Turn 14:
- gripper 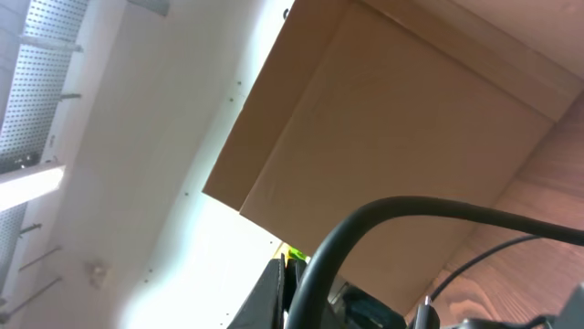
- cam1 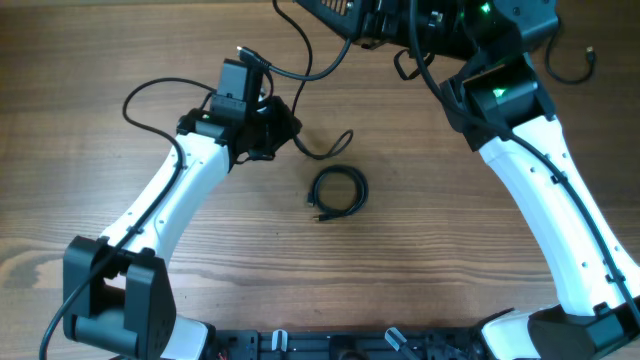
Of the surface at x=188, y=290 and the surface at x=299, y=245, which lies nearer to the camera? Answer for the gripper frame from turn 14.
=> the surface at x=299, y=245
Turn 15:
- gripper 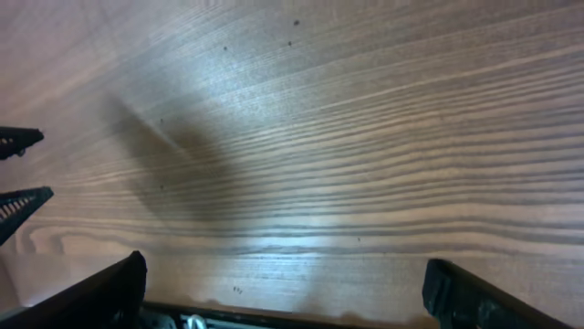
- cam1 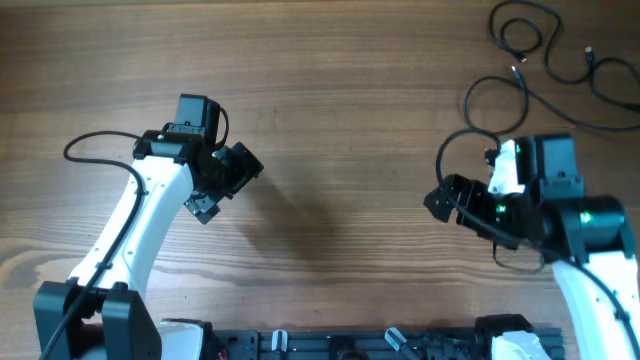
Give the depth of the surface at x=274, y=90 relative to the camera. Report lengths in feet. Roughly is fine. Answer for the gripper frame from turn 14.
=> 3 ft
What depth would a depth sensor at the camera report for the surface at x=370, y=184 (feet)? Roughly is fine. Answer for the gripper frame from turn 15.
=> 1 ft
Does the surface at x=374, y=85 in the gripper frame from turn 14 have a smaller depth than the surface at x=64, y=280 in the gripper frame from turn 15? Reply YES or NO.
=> NO
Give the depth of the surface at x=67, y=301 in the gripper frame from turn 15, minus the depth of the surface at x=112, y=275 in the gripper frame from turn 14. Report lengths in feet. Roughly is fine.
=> -9 ft
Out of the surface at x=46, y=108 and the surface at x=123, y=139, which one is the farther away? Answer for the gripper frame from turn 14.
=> the surface at x=123, y=139
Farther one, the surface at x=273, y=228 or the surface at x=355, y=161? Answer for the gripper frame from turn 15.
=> the surface at x=273, y=228
